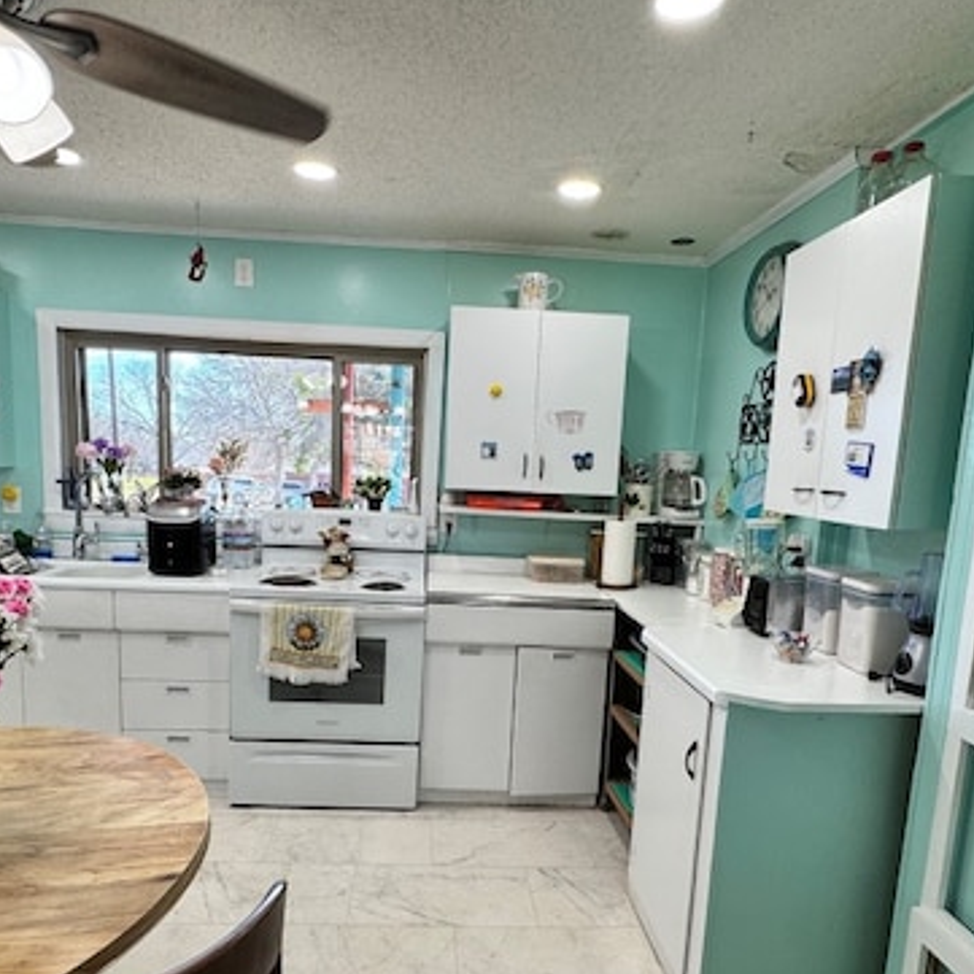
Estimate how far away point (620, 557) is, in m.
3.039
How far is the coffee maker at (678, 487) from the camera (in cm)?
329.9
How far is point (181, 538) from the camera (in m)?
3.020
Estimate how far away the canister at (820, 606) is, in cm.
210.9
